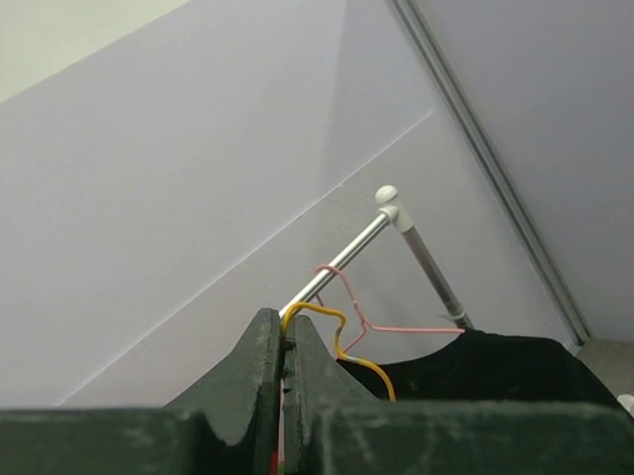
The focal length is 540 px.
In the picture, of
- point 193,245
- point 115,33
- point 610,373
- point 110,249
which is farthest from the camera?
point 610,373

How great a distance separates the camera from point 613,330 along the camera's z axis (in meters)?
1.089

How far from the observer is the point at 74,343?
2.216 feet

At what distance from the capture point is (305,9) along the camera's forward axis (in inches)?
35.06

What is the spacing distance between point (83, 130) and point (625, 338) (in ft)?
3.418

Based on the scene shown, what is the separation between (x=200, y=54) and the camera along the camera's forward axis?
794mm

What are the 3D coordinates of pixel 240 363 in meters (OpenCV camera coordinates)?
(-0.015, 0.024, 0.102)

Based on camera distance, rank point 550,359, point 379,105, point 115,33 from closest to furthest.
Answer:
point 550,359, point 115,33, point 379,105

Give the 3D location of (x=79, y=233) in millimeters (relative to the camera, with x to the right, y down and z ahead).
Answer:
(-311, -6, 690)

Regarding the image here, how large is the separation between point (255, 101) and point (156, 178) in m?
0.198

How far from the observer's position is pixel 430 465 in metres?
0.032

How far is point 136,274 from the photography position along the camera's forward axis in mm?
722

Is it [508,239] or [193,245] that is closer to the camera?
[193,245]

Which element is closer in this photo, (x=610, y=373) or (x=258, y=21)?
(x=258, y=21)

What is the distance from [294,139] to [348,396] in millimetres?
795

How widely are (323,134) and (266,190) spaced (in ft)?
0.466

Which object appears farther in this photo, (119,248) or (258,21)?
(258,21)

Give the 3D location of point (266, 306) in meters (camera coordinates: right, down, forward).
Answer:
(-0.077, 0.105, 0.813)

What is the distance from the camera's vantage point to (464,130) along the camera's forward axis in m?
1.037

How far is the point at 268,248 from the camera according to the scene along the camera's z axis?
823 millimetres

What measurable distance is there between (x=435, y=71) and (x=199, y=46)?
442mm

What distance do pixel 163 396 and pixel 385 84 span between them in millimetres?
632

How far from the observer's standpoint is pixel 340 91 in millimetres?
912
